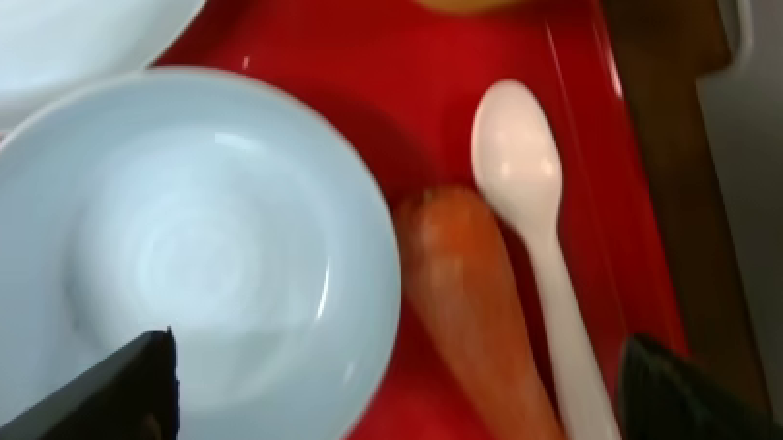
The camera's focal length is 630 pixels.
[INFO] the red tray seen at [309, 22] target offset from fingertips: 1.3 in to the left, 0.5 in up, 5.7 in forward
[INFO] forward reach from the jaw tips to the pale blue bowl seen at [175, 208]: 4.1 in
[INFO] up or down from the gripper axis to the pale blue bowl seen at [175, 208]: down
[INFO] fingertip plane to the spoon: 4.9 in
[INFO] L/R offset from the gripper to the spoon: 1.6 in to the right
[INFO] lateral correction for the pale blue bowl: left
